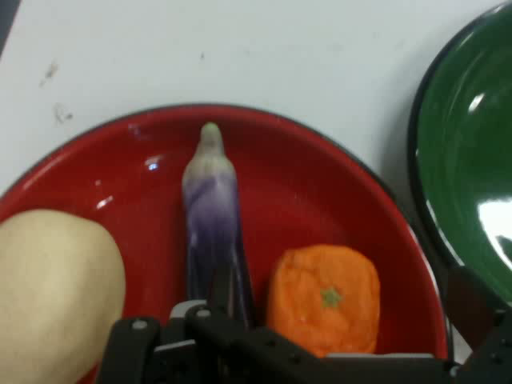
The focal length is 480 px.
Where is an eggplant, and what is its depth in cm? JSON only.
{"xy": [210, 187], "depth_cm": 24.7}
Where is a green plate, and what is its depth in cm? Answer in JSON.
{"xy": [461, 118], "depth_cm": 27.5}
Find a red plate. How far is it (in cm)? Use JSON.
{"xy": [308, 194], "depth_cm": 27.0}
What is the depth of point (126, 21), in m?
0.34
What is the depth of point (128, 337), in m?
0.11
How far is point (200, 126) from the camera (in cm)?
27.5
